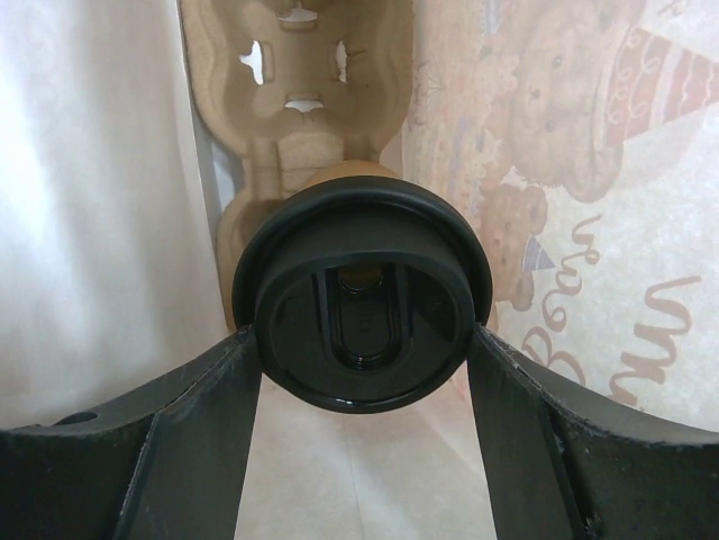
**Distance, the spot at pixel (x=225, y=167) to the black-lidded cup at pixel (x=362, y=309)? Tell me briefly.**
approx 159 mm

**Between the spot at pixel (x=421, y=226) and the spot at pixel (x=225, y=167), which is nearer the lens? Tell me briefly.**
I'd say the spot at pixel (x=421, y=226).

**Depth-wise, the black-lidded cup at pixel (x=362, y=309) or the spot at pixel (x=376, y=262): which comes first? Tell me briefly.**
The spot at pixel (x=376, y=262).

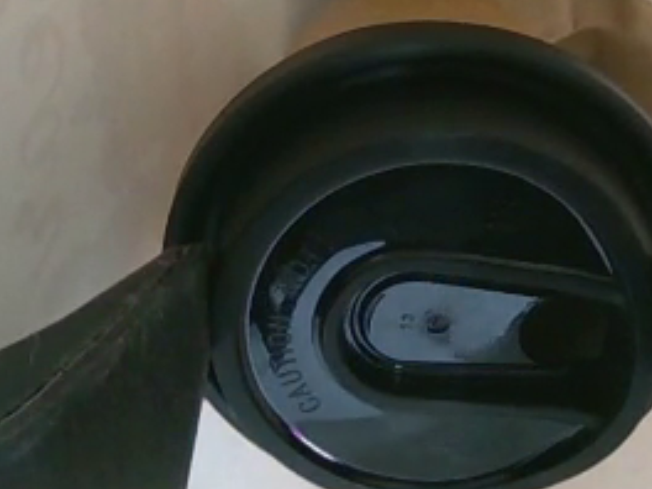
**Distance, the takeout coffee at pixel (x=430, y=297) to the spot at pixel (x=586, y=245)? Tell me briefly.**
approx 24 mm

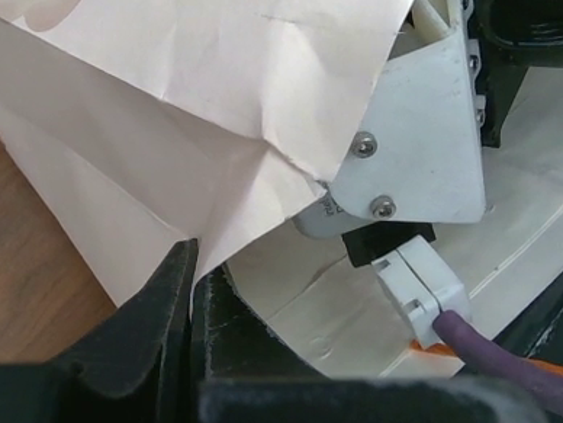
**Distance, the spot at pixel (x=185, y=348) to the spot at pixel (x=424, y=151)? Tell me briefly.**
approx 65 mm

